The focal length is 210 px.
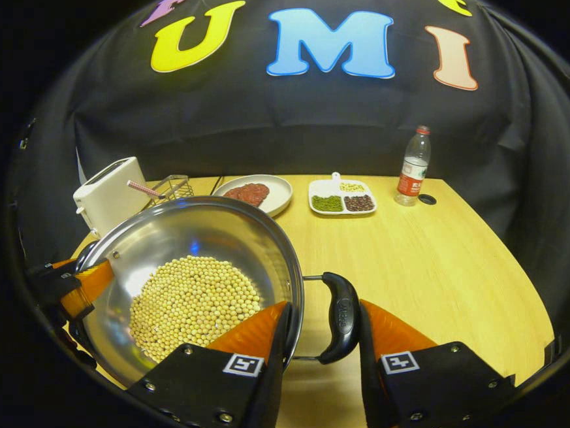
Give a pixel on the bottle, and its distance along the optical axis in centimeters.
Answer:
(412, 166), 39.8 centimeters

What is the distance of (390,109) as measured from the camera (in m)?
0.456

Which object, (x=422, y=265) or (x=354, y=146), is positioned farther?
(x=354, y=146)

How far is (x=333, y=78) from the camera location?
0.430 meters

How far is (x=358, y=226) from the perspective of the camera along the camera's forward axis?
41.2cm

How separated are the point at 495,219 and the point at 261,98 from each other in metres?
0.946

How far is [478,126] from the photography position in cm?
39.5

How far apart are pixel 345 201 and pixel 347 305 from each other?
383 millimetres

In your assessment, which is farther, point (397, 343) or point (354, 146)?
point (354, 146)

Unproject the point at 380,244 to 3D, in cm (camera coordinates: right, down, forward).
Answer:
(18.0, 6.6, 36.1)

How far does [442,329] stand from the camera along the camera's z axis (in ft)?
0.629

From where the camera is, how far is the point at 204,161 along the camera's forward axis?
2.060 feet

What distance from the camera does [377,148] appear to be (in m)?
0.535

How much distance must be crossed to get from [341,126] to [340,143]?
57 millimetres

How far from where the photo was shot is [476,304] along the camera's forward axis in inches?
8.01

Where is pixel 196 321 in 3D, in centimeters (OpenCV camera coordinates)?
(-9.2, 11.7, 16.9)

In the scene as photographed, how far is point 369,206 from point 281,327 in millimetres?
409

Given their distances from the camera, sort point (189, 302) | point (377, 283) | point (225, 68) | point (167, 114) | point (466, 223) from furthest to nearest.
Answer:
point (167, 114) → point (225, 68) → point (466, 223) → point (377, 283) → point (189, 302)
